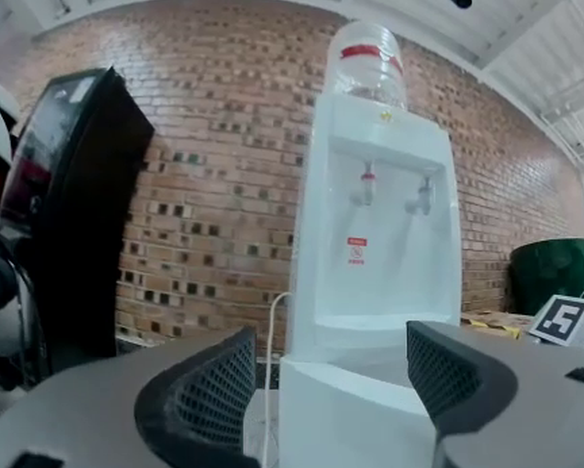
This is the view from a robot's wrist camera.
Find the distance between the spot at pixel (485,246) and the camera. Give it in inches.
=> about 36.8 inches
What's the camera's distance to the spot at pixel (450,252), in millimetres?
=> about 295 millimetres
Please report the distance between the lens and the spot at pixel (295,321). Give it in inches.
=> about 10.7 inches
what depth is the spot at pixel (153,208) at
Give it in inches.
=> about 32.5 inches
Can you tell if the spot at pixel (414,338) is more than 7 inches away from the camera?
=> nope
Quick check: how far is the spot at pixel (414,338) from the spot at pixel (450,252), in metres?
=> about 0.316 metres
